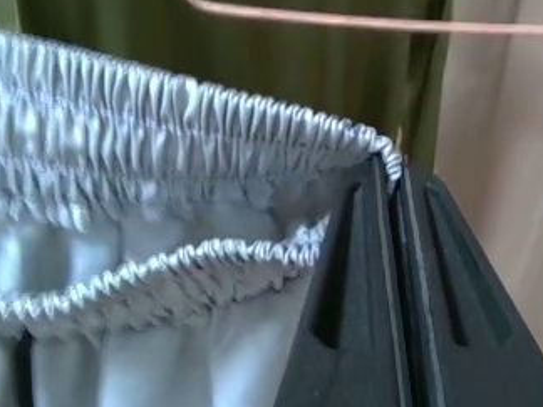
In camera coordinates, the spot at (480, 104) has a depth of 66.6 cm.
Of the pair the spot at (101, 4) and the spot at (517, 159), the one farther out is the spot at (517, 159).
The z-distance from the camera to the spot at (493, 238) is 73.8 cm.
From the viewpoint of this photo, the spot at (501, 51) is 61.4 cm away.
